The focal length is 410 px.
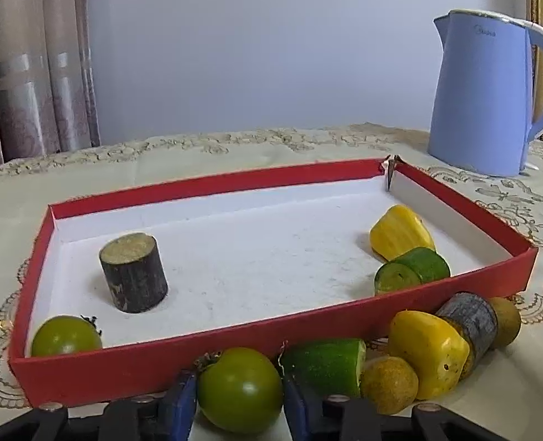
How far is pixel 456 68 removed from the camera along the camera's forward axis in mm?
514

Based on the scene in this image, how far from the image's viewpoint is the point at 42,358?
14.6cm

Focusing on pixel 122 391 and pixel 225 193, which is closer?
pixel 122 391

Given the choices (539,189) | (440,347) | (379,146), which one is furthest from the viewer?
(379,146)

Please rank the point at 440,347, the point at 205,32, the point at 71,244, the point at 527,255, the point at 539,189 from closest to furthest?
the point at 440,347, the point at 527,255, the point at 71,244, the point at 539,189, the point at 205,32

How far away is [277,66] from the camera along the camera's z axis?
113.8cm

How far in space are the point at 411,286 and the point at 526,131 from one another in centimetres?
45.8

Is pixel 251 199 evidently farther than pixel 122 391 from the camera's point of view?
Yes

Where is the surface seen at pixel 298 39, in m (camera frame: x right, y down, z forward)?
(0.082, -0.514, 1.098)

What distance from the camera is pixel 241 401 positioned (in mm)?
145

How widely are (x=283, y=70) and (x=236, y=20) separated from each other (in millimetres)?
204

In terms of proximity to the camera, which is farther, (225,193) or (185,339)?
(225,193)

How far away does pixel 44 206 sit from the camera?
1.245 ft

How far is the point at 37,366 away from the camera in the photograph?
5.70 inches

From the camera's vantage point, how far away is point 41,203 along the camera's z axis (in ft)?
1.280

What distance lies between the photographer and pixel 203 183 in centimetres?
34.2

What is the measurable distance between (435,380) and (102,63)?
1.327m

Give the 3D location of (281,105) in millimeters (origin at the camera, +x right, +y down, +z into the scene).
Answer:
(33, -335, 1181)

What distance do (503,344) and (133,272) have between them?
0.207 metres

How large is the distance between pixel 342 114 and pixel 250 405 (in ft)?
3.653

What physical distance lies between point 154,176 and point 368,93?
0.854 metres

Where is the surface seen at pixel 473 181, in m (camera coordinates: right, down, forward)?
(0.260, -0.057, 0.490)

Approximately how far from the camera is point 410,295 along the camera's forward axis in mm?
190
